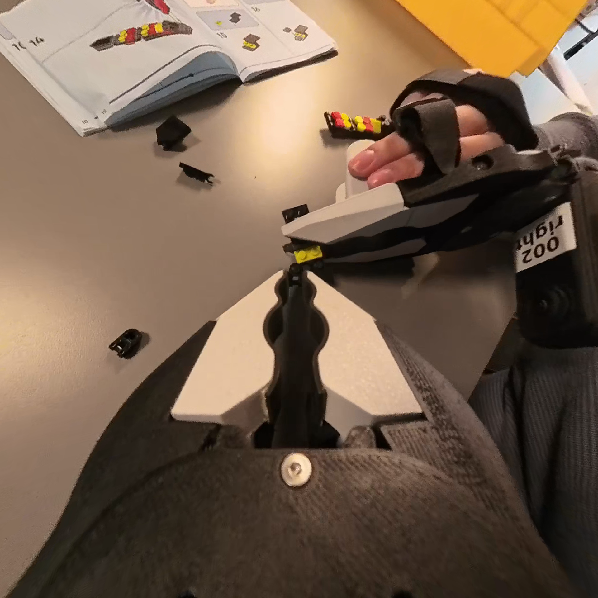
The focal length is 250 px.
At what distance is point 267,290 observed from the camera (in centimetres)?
11.4

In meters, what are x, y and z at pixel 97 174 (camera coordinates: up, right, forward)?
(0.076, -0.123, 0.153)

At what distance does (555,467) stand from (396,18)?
51.4 centimetres

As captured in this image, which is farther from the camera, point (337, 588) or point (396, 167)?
point (396, 167)

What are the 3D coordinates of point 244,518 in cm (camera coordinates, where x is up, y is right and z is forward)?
(-3.8, -0.9, 4.4)

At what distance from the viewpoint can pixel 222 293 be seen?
15.3 centimetres

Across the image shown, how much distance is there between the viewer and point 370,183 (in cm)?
13.7

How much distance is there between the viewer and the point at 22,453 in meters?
0.106

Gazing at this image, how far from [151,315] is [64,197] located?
0.086m

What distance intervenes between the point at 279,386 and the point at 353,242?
0.101 m

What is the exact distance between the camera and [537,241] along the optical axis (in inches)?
6.19

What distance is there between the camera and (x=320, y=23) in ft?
0.905

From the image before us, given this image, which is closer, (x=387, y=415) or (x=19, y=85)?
(x=387, y=415)

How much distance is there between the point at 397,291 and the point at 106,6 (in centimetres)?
28.2

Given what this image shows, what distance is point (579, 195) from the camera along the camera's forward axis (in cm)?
13.9

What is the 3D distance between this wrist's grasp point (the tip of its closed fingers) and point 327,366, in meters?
0.084

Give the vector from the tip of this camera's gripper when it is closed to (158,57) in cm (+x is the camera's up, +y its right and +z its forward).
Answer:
(14.6, -9.4, 1.5)

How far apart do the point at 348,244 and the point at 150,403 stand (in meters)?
0.137

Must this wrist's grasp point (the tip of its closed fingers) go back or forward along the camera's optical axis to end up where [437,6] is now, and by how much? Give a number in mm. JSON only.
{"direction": "forward", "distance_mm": 174}

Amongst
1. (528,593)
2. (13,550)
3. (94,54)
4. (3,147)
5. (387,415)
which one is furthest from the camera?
(94,54)

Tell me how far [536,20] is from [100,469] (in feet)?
1.742

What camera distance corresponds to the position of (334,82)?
0.250 meters

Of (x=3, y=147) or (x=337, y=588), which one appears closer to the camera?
(x=337, y=588)

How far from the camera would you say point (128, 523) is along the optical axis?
43 millimetres

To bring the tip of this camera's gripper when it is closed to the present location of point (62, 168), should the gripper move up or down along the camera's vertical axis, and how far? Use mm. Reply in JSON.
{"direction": "up", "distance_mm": 62}

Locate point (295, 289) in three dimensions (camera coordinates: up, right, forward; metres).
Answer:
(0.006, -0.002, 0.168)

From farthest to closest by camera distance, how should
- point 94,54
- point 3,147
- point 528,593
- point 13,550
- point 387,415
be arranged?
point 94,54 → point 3,147 → point 13,550 → point 387,415 → point 528,593
